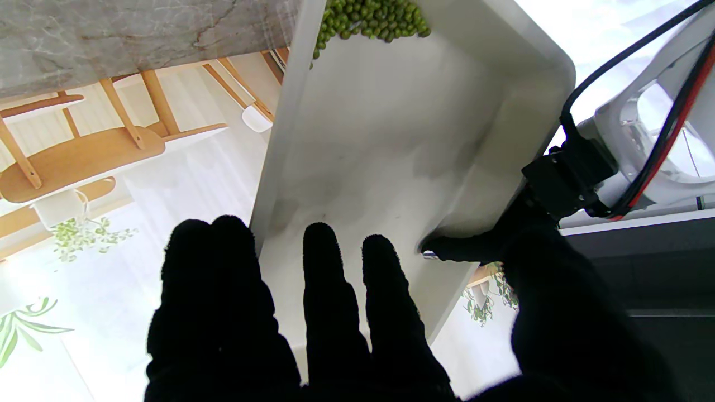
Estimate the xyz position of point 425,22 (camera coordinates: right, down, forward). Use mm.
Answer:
(46, -111, 186)

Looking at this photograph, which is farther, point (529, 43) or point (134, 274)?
point (134, 274)

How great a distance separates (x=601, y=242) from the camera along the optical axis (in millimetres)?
2739

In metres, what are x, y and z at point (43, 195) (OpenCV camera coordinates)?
(-0.357, -0.009, 0.349)

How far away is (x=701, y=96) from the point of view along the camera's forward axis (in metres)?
0.158

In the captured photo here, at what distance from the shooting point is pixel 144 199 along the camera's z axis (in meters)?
0.393

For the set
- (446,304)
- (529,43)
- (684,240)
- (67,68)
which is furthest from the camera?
(684,240)

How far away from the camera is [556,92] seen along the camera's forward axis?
240 mm

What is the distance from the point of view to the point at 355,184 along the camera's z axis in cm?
21.9

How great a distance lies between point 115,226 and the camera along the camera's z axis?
0.370m

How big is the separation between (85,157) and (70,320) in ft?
0.636

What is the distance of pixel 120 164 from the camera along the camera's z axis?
0.390m

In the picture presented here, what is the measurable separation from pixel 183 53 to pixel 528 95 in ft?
1.464

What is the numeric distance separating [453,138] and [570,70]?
0.317 feet

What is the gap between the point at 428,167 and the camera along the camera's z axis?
0.258m

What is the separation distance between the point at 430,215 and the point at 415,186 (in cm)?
4.6

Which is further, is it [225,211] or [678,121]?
[225,211]

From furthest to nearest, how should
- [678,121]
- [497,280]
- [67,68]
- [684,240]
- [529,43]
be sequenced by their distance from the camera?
[684,240]
[497,280]
[67,68]
[529,43]
[678,121]

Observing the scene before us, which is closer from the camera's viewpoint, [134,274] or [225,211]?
[134,274]

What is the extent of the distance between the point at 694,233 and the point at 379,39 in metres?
3.685

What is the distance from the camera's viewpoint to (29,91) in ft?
1.181

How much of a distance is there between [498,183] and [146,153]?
431mm

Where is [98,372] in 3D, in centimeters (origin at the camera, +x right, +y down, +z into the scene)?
(-27.3, 18.4, 32.6)
